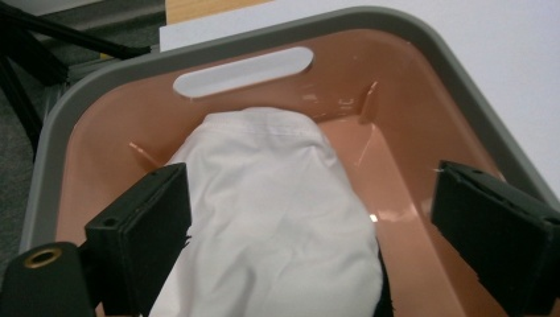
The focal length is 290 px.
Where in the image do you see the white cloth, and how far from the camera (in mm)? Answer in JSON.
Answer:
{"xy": [278, 218], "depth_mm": 142}

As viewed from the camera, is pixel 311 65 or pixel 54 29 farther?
pixel 54 29

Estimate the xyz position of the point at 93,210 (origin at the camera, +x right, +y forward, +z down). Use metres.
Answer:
(-0.097, 0.148, 0.027)

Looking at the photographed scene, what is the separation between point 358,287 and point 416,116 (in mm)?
101

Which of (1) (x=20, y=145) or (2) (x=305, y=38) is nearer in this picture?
(2) (x=305, y=38)

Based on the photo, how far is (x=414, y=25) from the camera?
0.14 meters

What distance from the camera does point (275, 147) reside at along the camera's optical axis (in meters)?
0.16

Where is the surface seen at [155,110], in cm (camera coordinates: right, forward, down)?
(-7.6, 17.3, -2.9)

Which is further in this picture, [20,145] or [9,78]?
[20,145]

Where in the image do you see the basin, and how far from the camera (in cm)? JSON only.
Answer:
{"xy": [396, 85], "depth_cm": 17.2}

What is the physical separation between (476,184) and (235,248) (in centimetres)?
9.8

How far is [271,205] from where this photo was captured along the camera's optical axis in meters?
0.15

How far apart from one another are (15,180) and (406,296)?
1.25 m

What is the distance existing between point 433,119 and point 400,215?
69mm

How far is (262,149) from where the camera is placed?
0.16 metres

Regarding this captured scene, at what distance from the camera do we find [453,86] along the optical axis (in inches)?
5.21

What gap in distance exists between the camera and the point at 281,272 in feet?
0.40

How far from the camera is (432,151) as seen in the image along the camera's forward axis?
6.20 inches

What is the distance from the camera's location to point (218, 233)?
13.8 cm
